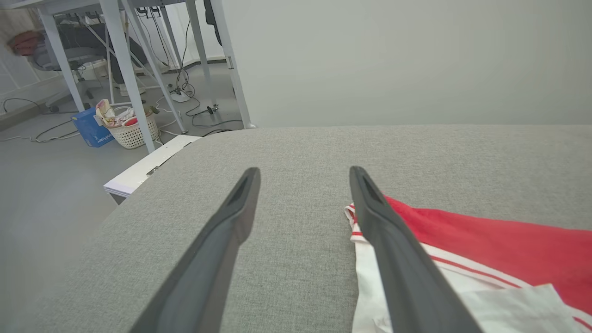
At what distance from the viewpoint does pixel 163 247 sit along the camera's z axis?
24.2 cm

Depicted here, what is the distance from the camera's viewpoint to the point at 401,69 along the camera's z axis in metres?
0.546

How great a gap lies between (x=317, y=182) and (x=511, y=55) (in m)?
0.551

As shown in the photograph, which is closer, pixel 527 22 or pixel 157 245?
pixel 157 245

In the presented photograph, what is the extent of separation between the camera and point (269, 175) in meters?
0.314

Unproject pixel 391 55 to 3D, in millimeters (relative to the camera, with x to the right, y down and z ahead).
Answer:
(228, -246, 533)

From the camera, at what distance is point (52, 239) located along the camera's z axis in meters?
0.811

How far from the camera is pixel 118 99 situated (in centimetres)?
208.6

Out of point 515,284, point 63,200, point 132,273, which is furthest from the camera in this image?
point 63,200

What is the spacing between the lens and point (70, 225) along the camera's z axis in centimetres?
86.1

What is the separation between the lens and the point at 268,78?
2.104 feet

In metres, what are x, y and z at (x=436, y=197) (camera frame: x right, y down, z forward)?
(0.154, 0.043, 0.242)

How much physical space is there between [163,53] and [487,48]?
8.697 feet

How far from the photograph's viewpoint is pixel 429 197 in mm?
244

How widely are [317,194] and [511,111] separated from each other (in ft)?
1.964

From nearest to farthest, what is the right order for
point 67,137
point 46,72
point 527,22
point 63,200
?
1. point 527,22
2. point 63,200
3. point 67,137
4. point 46,72

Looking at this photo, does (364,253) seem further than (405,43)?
No

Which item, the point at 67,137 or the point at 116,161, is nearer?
the point at 116,161

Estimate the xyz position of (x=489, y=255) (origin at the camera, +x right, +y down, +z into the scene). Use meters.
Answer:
(0.151, 0.076, 0.169)

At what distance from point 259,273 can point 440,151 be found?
282mm

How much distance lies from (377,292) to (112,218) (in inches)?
13.96

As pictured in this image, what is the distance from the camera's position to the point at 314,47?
56.2 cm

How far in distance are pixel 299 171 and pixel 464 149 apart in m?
0.233
